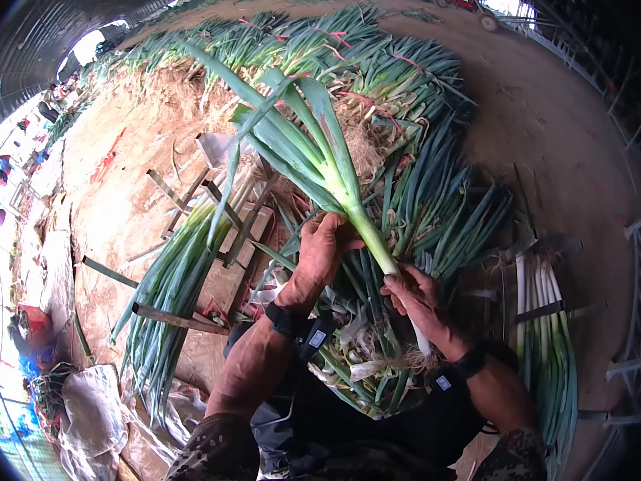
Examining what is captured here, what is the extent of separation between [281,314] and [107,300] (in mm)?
1236

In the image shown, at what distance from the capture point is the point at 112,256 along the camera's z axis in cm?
103.3

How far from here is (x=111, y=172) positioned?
4.412ft

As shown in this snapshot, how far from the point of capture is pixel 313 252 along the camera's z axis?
0.340m

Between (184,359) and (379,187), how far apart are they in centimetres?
105.2

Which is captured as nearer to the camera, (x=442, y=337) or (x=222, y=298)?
(x=442, y=337)

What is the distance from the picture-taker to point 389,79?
2.848 ft

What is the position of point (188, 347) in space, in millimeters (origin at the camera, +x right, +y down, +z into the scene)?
(-522, 428, 809)

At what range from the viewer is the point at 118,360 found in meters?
0.768

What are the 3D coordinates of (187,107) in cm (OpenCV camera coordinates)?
(-92.3, -93.1, 135.7)

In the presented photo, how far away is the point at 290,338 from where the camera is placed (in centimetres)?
32.9

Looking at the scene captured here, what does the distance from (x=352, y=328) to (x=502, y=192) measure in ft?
3.154

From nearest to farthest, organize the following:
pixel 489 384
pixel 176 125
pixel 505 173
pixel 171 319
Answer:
pixel 489 384, pixel 171 319, pixel 505 173, pixel 176 125

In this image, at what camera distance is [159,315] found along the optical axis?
48.1cm

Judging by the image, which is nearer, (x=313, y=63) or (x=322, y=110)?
(x=322, y=110)

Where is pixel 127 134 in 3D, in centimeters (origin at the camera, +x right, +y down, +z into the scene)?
(-175.2, -96.9, 156.1)

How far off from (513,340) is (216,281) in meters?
1.100

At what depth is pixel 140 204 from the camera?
1150 millimetres

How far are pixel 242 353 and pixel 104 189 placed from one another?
1.847 meters

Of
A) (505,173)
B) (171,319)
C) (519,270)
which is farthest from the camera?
(505,173)

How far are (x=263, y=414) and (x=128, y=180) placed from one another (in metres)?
1.705

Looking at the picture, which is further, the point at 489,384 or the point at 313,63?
the point at 313,63

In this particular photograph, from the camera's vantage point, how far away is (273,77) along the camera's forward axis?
1.007 ft
